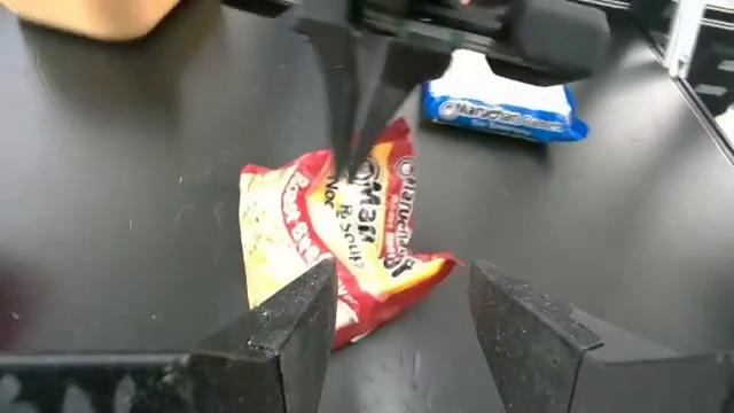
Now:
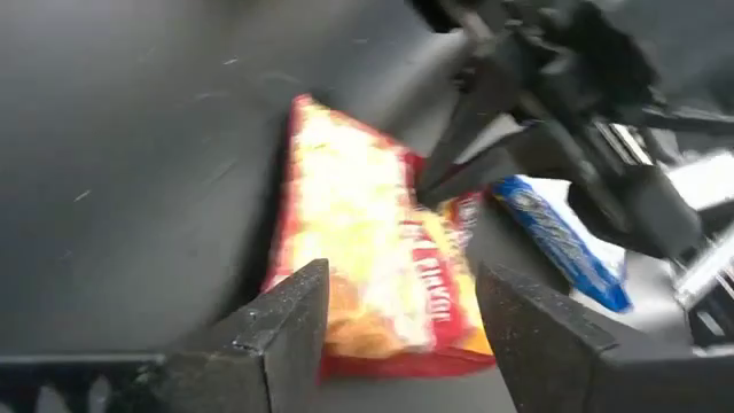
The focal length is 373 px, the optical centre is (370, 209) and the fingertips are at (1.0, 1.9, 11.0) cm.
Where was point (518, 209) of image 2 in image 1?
[452, 119]
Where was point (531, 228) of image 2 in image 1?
[473, 124]
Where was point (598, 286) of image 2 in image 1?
[553, 129]
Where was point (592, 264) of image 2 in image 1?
[538, 117]
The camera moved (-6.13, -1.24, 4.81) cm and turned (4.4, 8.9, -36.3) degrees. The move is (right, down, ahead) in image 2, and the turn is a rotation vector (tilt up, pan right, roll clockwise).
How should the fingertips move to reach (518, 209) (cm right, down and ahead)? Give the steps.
In image 1: (452, 119)
Lens distortion: small
With the camera's turn undone = (452, 119) rotated by (-4.4, -8.9, 36.3) degrees = (423, 195)
Disparity in x = 423 − 518 = -95 px
Pixels from centre = 423 − 370 = 53 px
Depth = (focal length × move right − pixels from centre × move ahead) / disparity = (373 × (-6.13) − 53 × 4.81) / (-95) = (-2286.49 − 254.93) / (-95) = -2541.42 / (-95) = 26.8 cm
Right of the camera = (x − centre x) × depth / focal length = (518 − 370) × 26.8 / 373 = 10.6 cm
Down from the camera = (y − centre y) × depth / focal length = (209 − 209) × 26.8 / 373 = 0.0 cm
Offset = (right, down, depth) − fingertips = (10.6, 0.0, 26.8) − (1.0, 1.9, 11.0) = (9.6, -1.9, 15.8) cm
Would the fingertips close on that exact spot? no
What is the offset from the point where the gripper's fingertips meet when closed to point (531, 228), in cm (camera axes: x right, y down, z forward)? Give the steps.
In image 1: (473, 124)
Lens distortion: small
With the camera's turn undone = (473, 124) rotated by (-4.4, -8.9, 36.3) degrees = (436, 211)
Disparity in x = 436 − 531 = -95 px
Pixels from centre = 436 − 370 = 66 px
Depth = (focal length × move right − pixels from centre × move ahead) / disparity = (373 × (-6.13) − 66 × 4.81) / (-95) = (-2286.49 − 317.46) / (-95) = -2603.95 / (-95) = 27.4 cm
Right of the camera = (x − centre x) × depth / focal length = (531 − 370) × 27.4 / 373 = 11.8 cm
Down from the camera = (y − centre y) × depth / focal length = (228 − 209) × 27.4 / 373 = 1.4 cm
Offset = (right, down, depth) − fingertips = (11.8, 1.4, 27.4) − (1.0, 1.9, 11.0) = (10.8, -0.5, 16.4) cm
Would the fingertips close on that exact spot? no
